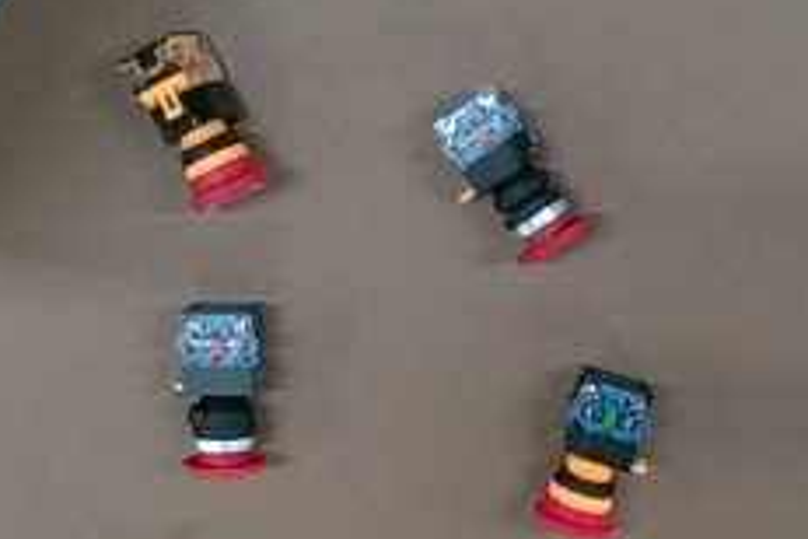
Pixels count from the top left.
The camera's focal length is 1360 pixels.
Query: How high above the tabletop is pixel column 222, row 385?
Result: 0.022 m.
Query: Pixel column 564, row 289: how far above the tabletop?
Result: 0.000 m.
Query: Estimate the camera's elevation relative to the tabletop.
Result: 0.626 m.
